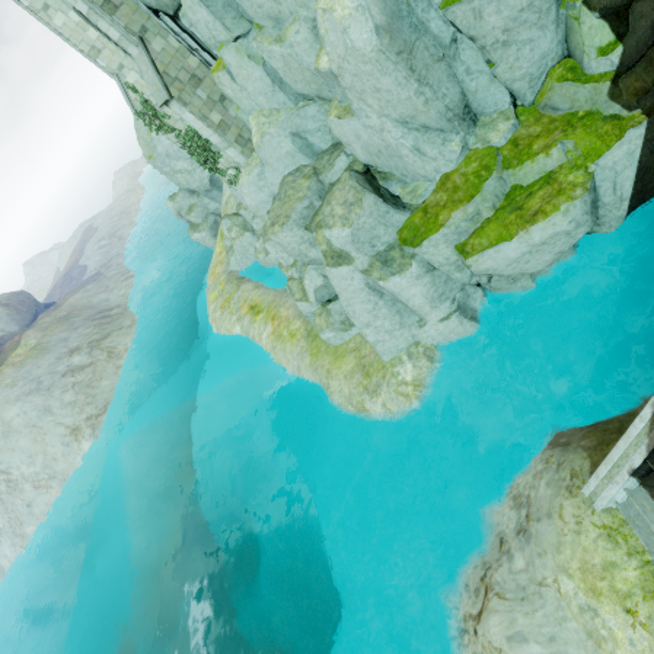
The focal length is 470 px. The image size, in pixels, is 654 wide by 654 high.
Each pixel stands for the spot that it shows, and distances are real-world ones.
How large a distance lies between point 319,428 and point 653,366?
1137cm

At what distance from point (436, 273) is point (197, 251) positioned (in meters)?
36.8

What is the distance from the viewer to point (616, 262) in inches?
468

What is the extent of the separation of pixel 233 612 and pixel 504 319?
741 inches

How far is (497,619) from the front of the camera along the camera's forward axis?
8913 mm

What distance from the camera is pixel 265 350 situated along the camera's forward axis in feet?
74.0

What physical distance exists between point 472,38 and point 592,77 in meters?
2.94

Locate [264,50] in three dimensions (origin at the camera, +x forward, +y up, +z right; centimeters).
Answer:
(1474, 866, -189)

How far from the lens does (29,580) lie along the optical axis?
3401cm

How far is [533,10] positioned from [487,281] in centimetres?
653

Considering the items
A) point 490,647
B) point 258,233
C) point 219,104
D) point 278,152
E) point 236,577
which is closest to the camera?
point 490,647

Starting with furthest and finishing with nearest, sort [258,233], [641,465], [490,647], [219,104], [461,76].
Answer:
1. [258,233]
2. [219,104]
3. [461,76]
4. [490,647]
5. [641,465]

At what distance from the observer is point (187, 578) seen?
2649cm

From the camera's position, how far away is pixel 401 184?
13.7 meters

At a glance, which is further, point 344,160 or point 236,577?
point 236,577

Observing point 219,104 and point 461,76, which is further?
point 219,104

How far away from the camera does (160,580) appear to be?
28.4 metres

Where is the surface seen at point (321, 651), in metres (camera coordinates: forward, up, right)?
(16.86, -11.62, -0.13)

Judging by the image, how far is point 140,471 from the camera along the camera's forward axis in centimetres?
3268

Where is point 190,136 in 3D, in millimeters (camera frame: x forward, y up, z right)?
(24947, 9957, -7010)

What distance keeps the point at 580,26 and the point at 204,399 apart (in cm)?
2361

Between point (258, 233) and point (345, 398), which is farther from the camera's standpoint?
point (258, 233)

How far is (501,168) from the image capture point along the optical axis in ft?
38.4
